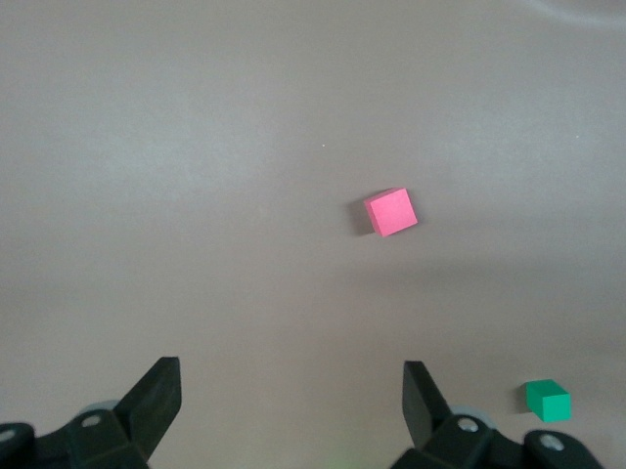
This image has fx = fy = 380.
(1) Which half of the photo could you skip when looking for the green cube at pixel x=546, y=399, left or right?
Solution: left
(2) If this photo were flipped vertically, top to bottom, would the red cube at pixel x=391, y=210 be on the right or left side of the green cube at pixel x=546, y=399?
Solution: left
